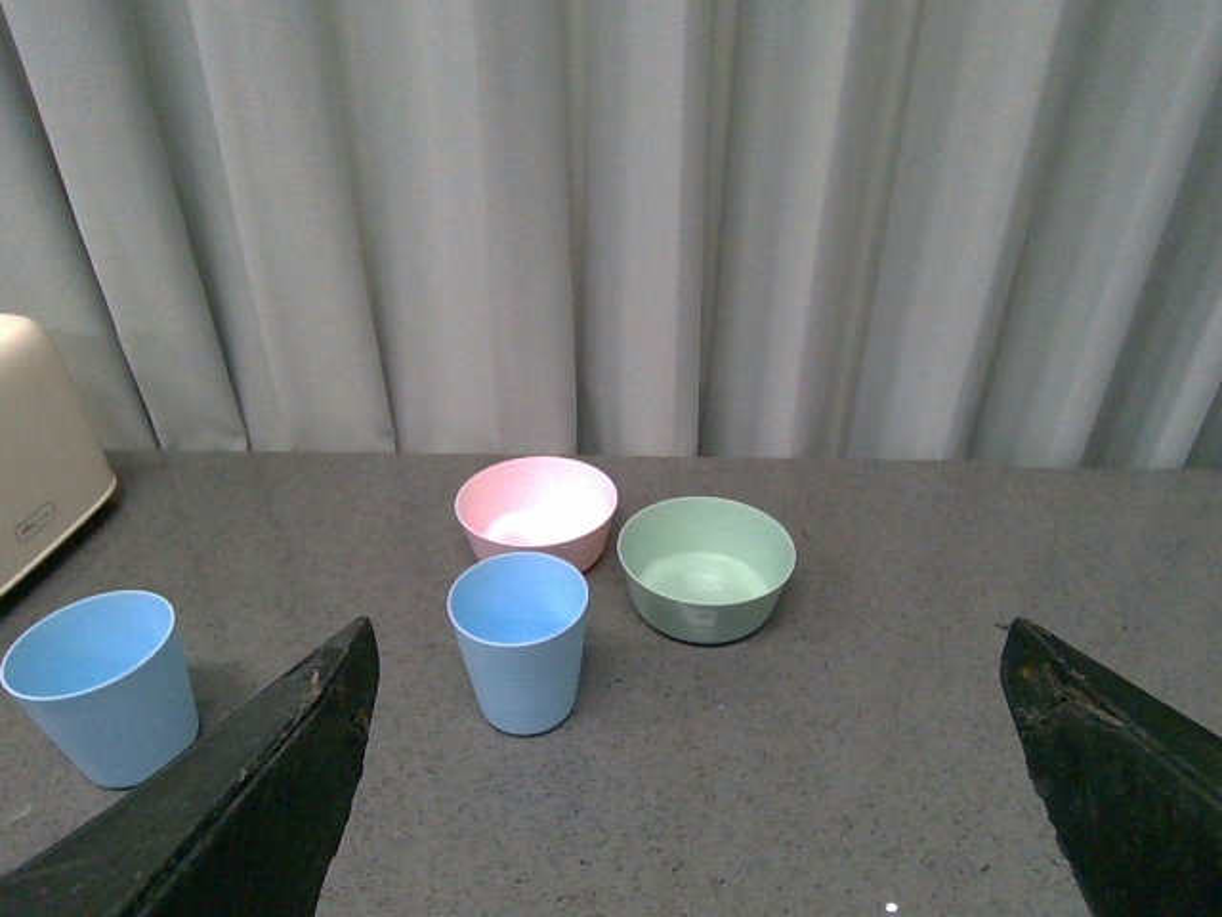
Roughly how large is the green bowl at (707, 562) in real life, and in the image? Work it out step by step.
Actual size ≈ 11.3 cm
Edges: (625, 570), (791, 570)
Apparent size = 791 - 625 = 166 px
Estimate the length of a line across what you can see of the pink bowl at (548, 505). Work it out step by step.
Actual size ≈ 11.6 cm
Edges: (455, 500), (609, 517)
Apparent size = √((609 - 455)² + (517 - 500)²) = 155 px
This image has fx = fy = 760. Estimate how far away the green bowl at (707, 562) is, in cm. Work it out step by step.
Distance = focal length × actual size / apparent size = 760 × 11.3 / 166 = 51.7 cm
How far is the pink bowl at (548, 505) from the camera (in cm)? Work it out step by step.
Distance = focal length × actual size / apparent size = 760 × 11.6 / 155 = 56.9 cm
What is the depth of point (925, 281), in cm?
64.9
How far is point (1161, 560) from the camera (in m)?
0.574
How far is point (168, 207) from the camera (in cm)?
60.2
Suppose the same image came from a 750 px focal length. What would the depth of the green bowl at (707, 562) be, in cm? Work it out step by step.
Distance = focal length × actual size / apparent size = 750 × 11.3 / 166 = 51.1 cm
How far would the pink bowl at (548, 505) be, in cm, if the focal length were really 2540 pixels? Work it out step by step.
Distance = focal length × actual size / apparent size = 2540 × 11.6 / 155 = 190.1 cm
